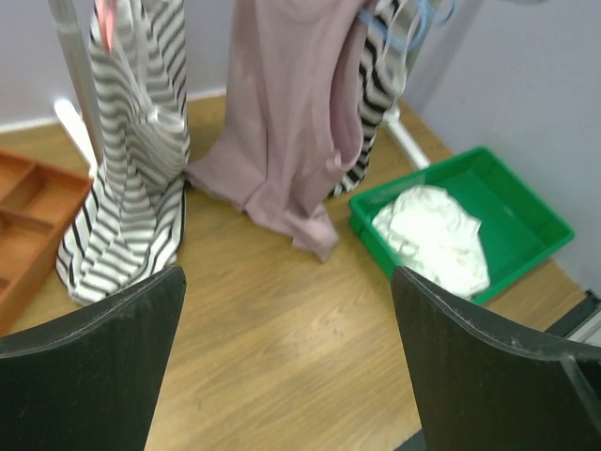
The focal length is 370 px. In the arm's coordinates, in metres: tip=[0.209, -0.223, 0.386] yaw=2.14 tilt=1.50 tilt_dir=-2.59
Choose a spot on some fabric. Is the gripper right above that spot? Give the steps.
Fabric: at (288, 143)
Spot straight below the gripper: (229, 421)
Gap right in the image ≈ 0.030 m
Gap up in the image ≈ 0.298 m
Image right, in the arm's axes = (cos(yaw), sin(yaw)) = (cos(2.14), sin(2.14)) = (-0.539, 0.842)
Image up, in the arm's axes = (-sin(yaw), cos(yaw)) = (-0.842, -0.539)
Move = gap right * image right + gap up * image up = 0.030 * (-0.539, 0.842) + 0.298 * (-0.842, -0.539) = (-0.267, -0.135) m
Goal = tip + move = (0.209, -0.223) + (-0.267, -0.135) = (-0.058, -0.358) m
Distance to move = sqrt((-0.267)^2 + (-0.135)^2) = 0.299 m
Lined up (within 0.02 m)? 0.299 >= 0.02, so no
